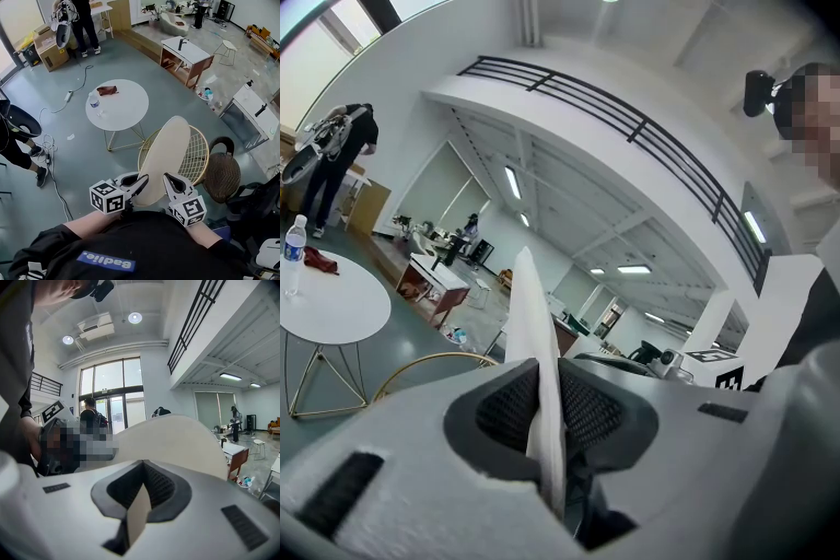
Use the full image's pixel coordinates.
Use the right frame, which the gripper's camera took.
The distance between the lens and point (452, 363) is 1.187 m.
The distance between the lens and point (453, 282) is 1.567 m.
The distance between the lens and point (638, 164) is 1.450 m.
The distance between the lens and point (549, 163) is 2.357 m.
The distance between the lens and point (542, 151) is 2.129 m.
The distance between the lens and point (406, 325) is 1.113 m.
